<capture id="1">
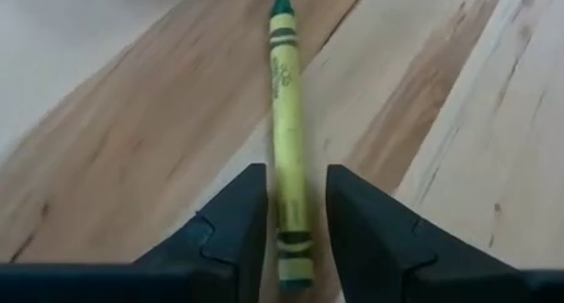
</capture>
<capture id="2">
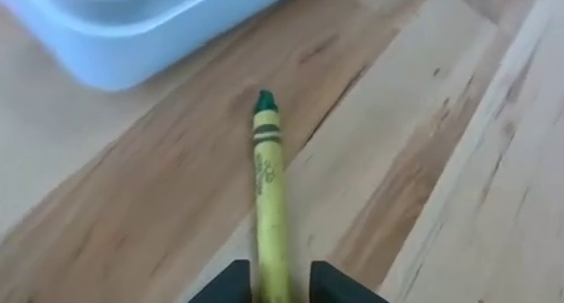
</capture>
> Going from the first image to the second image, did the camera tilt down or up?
up
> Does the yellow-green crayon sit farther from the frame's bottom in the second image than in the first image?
no
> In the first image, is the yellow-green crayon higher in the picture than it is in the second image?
yes
